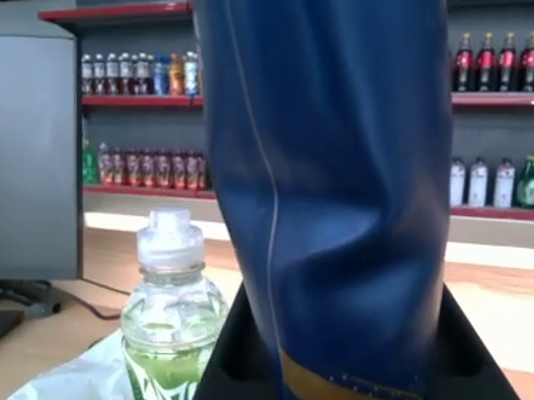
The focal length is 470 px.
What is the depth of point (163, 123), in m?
2.255
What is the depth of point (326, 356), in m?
0.065
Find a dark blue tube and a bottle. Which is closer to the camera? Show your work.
Dark blue tube: pixel (308, 172), depth ~ 5.5 cm
Bottle: pixel (504, 185), depth ~ 187.5 cm
Compare the depths: 5.5 < 187.5
Closer to the camera: dark blue tube
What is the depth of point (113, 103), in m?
1.961
